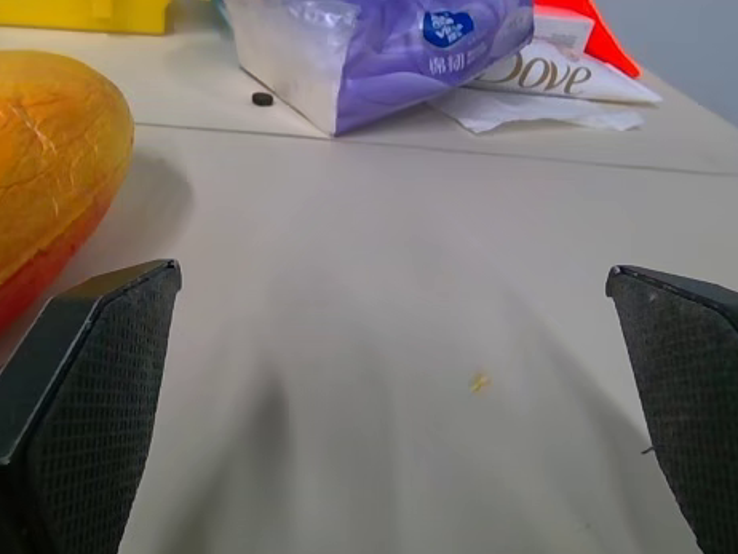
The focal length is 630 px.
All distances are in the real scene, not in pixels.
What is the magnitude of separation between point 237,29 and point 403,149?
0.107 meters

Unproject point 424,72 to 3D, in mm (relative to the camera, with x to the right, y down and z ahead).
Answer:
(25, -93, 285)

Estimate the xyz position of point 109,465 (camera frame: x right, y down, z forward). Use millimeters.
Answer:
(-30, 22, 71)

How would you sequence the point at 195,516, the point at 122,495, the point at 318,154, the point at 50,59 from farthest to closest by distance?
1. the point at 318,154
2. the point at 50,59
3. the point at 195,516
4. the point at 122,495

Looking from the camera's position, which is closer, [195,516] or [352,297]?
[195,516]

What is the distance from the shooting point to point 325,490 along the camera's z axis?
128 millimetres

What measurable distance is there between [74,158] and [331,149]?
134 mm

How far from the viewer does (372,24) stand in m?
0.273

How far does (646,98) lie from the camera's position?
40.6 cm

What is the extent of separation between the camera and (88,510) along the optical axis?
6.7 centimetres

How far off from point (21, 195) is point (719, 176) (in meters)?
0.318

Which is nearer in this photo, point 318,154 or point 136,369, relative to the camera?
point 136,369

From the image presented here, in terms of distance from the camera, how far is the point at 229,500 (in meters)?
0.121

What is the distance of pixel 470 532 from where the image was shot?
127 mm

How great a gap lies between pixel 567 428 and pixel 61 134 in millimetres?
141

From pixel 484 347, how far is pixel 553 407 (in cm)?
2.5

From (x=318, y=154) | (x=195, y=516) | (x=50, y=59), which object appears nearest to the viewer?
(x=195, y=516)

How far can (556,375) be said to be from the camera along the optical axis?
170 millimetres

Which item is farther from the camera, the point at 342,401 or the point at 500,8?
the point at 500,8

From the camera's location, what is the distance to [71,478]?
6.3 cm

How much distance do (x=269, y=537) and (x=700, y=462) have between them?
2.92 inches

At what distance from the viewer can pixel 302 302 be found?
17.6cm

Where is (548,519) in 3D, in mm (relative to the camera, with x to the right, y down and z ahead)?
(37, 50, 132)
